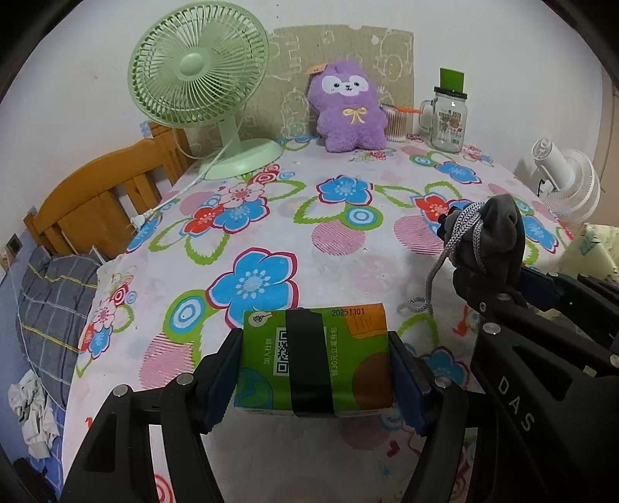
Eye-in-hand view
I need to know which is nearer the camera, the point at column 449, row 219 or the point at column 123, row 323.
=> Pretty sure it's the point at column 449, row 219.
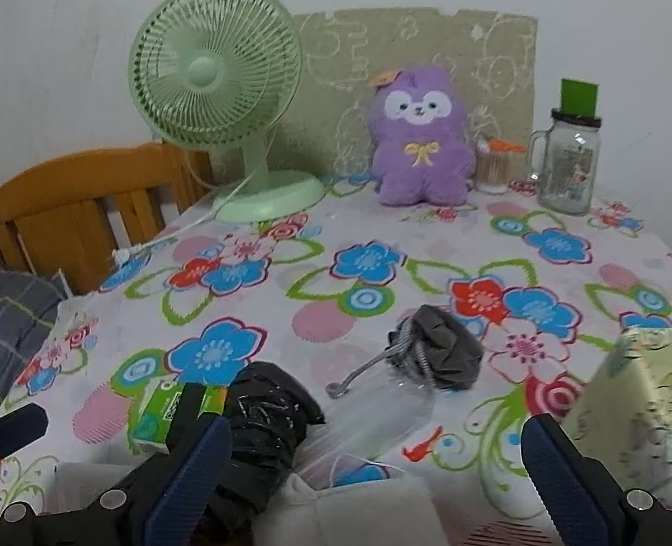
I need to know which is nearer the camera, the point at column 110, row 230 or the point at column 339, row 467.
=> Pretty sure it's the point at column 339, row 467.
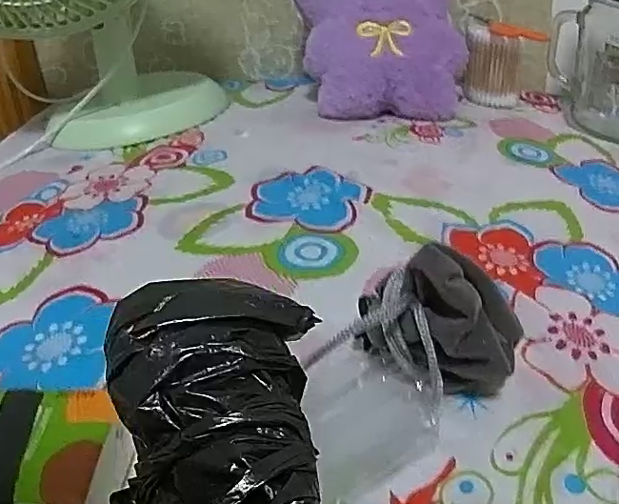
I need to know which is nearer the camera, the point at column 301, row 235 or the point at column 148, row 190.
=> Pretty sure it's the point at column 301, row 235.
